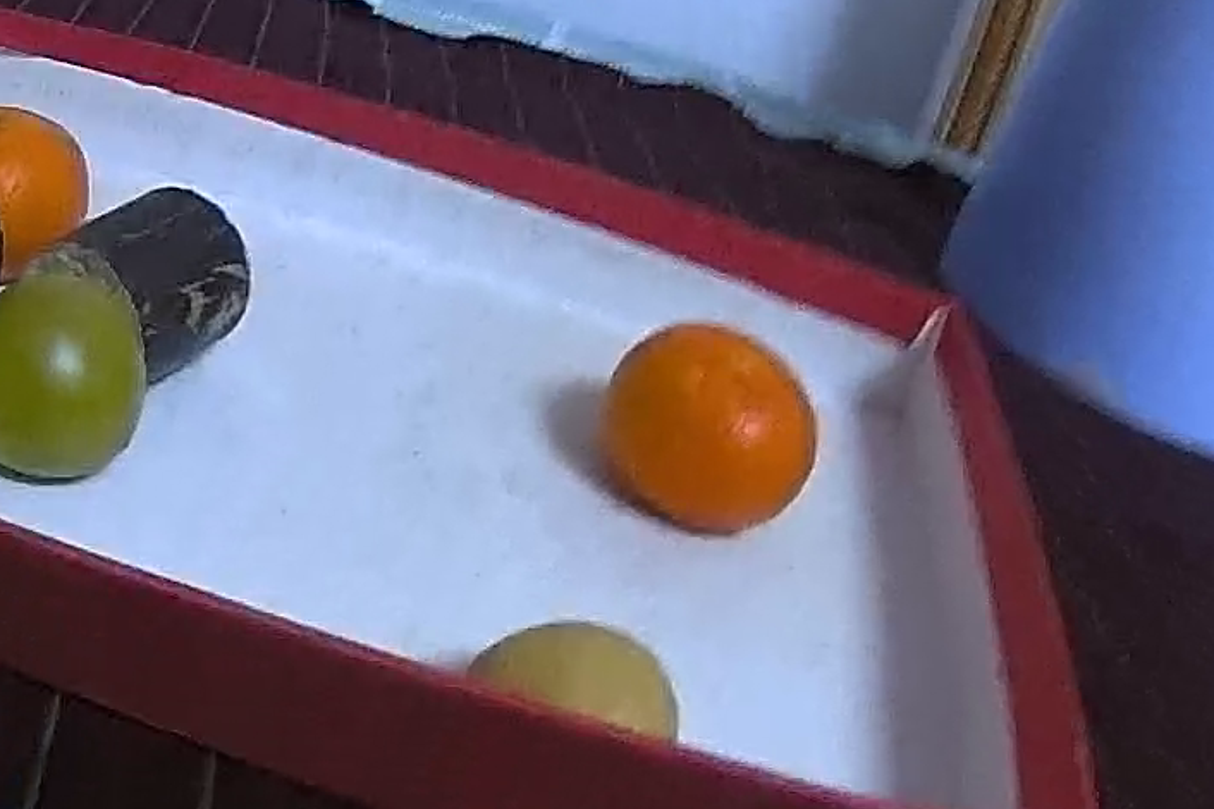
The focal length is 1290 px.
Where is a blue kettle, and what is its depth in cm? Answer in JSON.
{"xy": [1206, 142], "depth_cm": 34.5}
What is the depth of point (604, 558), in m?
0.24
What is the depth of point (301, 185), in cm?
32.7
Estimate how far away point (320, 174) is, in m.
0.33
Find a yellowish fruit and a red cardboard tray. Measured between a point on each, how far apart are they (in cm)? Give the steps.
Yellowish fruit: at (585, 668), depth ≈ 17.5 cm
Red cardboard tray: at (365, 491), depth ≈ 23.9 cm
Gap in the image plane ≈ 4.2 cm
Depth gap = 23.9 - 17.5 = 6.4 cm
Straight-line distance = sqrt(gap in the image plane^2 + depth gap^2) = sqrt(4.2^2 + 6.4^2) = 7.7 cm
